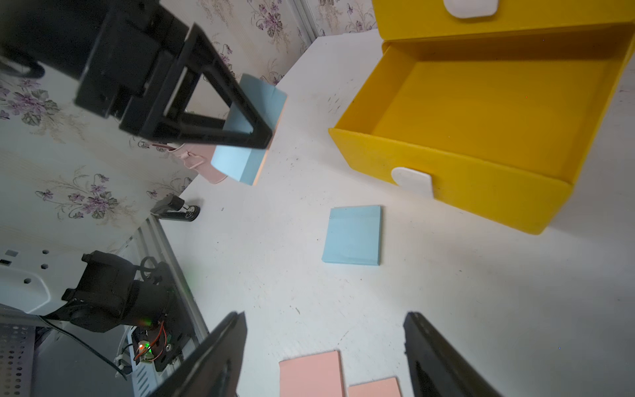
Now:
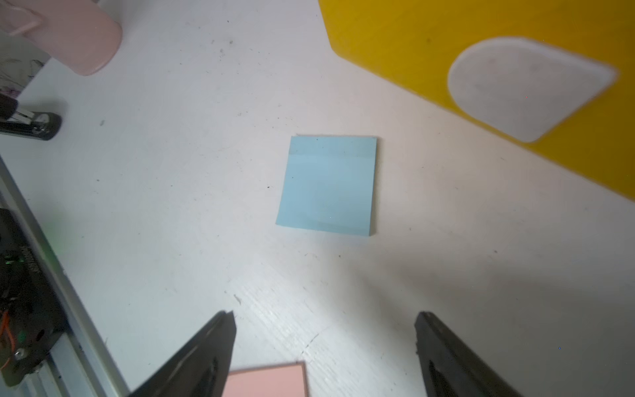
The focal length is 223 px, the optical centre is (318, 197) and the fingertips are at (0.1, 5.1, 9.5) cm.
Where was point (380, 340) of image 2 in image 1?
[388, 333]
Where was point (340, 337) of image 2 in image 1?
[362, 333]
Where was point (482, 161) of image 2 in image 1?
[447, 217]
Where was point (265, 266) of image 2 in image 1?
[315, 288]
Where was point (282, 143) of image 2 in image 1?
[326, 213]
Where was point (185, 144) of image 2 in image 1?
[269, 217]
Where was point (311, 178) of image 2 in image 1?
[343, 232]
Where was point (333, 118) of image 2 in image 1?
[355, 196]
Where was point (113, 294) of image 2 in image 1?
[222, 311]
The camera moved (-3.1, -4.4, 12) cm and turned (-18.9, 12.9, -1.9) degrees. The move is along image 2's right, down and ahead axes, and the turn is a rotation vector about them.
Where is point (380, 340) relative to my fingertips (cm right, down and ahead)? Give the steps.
In image 1: (388, 333)
Lens distortion: small
Corrected for the turn = (388, 333) rotated by (18.9, -12.9, 1.9) degrees = (327, 244)
Parallax in y = 244 − 340 = -96 px
Pixels from centre = 244 − 197 = 47 px
Depth = (focal length × move down − pixels from centre × move ahead) ÷ parallax = (223 × (-4.4) − 47 × 12) ÷ (-96) = (-981.2 − 564) ÷ (-96) = -1545.2 ÷ (-96) = 16.1 cm
Right of the camera ≈ 4.4 cm
Down from the camera ≈ 9.7 cm
Offset = (right, down, depth) − fingertips = (4.4, 9.7, 16.1) − (0.1, 5.1, 9.5) = (4.3, 4.6, 6.6) cm
Between the fingers? no
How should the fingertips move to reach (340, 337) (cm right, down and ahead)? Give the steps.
In image 1: (362, 333)
Lens distortion: small
Corrected for the turn = (362, 333) rotated by (18.9, -12.9, 1.9) degrees = (306, 245)
Parallax in y = 245 − 337 = -92 px
Pixels from centre = 245 − 197 = 48 px
Depth = (focal length × move down − pixels from centre × move ahead) ÷ parallax = (223 × (-4.4) − 48 × 12) ÷ (-92) = (-981.2 − 576) ÷ (-92) = -1557.2 ÷ (-92) = 16.9 cm
Right of the camera ≈ 1.6 cm
Down from the camera ≈ 9.9 cm
Offset = (right, down, depth) − fingertips = (1.6, 9.9, 16.9) − (0.1, 5.1, 9.5) = (1.5, 4.8, 7.4) cm
Between the fingers? no
